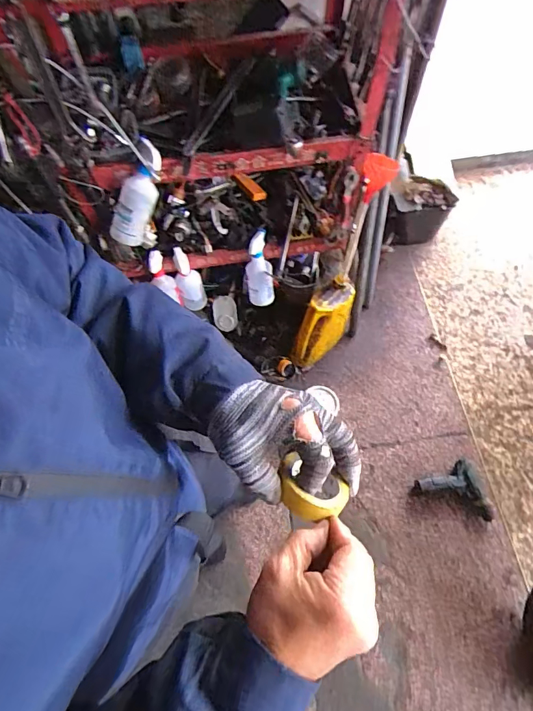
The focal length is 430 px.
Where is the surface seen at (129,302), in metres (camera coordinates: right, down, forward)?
(-0.120, -0.046, 0.372)

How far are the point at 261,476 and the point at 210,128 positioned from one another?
34.50 inches

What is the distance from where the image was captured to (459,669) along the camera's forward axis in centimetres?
118.7

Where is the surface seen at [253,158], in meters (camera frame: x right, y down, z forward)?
(-0.027, -0.424, 0.917)

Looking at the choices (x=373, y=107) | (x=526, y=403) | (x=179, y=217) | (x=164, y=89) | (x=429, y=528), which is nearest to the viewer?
(x=373, y=107)

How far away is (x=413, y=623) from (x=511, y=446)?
2.100 ft

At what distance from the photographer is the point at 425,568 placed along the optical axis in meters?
1.283

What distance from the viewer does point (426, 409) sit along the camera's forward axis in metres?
1.470

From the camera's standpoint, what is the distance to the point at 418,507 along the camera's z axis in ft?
4.367

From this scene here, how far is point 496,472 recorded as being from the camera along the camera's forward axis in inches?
54.76

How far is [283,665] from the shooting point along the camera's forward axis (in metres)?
0.265

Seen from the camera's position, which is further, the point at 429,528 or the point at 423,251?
the point at 423,251

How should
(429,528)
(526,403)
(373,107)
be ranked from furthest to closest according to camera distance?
(526,403) > (429,528) > (373,107)

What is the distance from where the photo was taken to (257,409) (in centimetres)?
33.0

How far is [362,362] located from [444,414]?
329 millimetres

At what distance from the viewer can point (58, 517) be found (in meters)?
0.211

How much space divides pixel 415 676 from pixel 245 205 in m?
1.408

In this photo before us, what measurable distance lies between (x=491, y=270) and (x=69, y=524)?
1834 mm

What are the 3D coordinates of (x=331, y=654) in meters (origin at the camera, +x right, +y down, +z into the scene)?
(0.041, 0.187, 0.265)

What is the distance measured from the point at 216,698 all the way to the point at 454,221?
186.2cm

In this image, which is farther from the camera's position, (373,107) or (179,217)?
(179,217)

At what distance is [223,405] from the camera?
33.4 centimetres

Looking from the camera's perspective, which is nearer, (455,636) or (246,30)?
(246,30)
